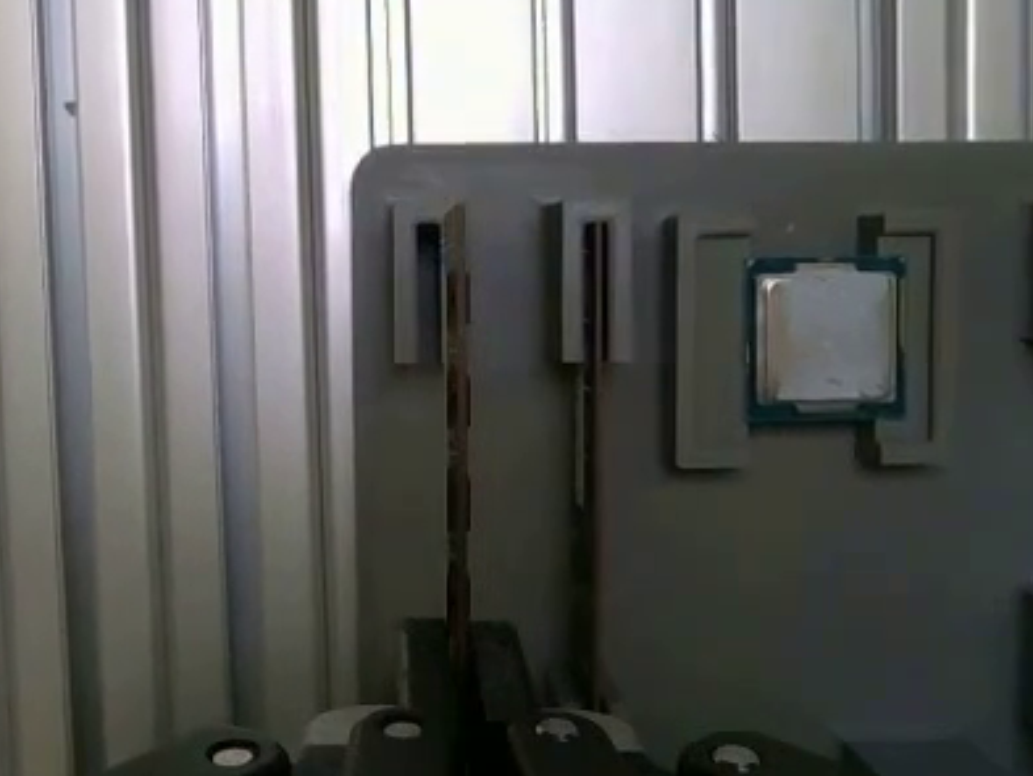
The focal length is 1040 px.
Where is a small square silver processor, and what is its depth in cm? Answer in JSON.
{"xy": [829, 319], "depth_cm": 23.2}
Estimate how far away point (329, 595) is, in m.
0.253
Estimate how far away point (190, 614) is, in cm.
25.3
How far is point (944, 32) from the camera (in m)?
0.248
